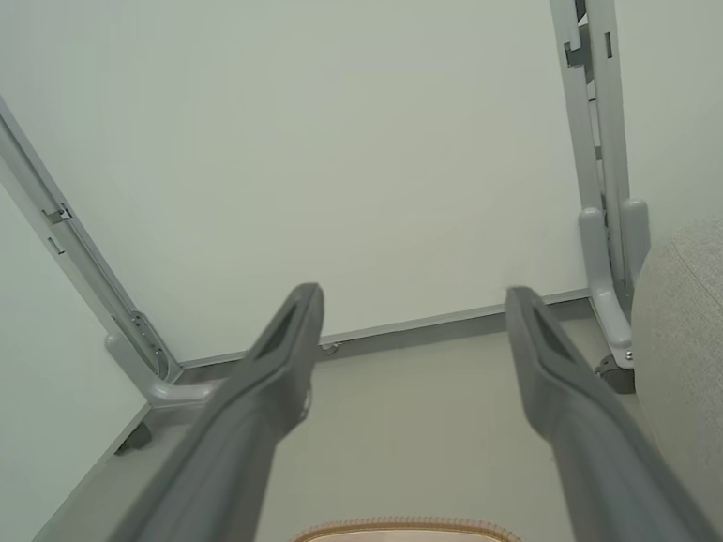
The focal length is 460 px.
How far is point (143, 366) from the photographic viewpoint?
0.989m

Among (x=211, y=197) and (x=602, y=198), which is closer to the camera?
(x=602, y=198)

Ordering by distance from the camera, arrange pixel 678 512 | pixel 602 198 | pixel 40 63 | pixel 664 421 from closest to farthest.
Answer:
pixel 678 512 → pixel 664 421 → pixel 602 198 → pixel 40 63

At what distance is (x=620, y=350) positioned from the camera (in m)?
0.678

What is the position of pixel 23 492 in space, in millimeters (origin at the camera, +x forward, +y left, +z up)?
(764, 542, -356)

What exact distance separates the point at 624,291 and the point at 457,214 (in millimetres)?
325

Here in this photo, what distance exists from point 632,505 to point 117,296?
1121mm

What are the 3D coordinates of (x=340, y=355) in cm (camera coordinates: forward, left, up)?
(105.5, 4.6, -19.3)

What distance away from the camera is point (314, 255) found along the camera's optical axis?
0.900 meters

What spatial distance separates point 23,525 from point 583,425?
0.968m

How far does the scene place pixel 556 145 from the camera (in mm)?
707

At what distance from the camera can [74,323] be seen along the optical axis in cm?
88.9

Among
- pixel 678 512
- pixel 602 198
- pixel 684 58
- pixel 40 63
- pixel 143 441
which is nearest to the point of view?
pixel 678 512

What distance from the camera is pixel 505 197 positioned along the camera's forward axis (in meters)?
0.766

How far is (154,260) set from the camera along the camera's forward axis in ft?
3.230

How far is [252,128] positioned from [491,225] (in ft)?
1.470

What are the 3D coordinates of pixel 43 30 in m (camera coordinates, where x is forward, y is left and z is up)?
(0.787, 0.538, 0.408)

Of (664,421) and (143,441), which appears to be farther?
(143,441)

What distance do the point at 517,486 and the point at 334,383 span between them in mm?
449

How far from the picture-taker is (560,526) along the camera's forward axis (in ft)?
1.814

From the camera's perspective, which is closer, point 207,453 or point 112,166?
point 207,453

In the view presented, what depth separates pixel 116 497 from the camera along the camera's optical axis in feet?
3.003

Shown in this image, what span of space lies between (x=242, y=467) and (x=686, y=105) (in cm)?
80.0
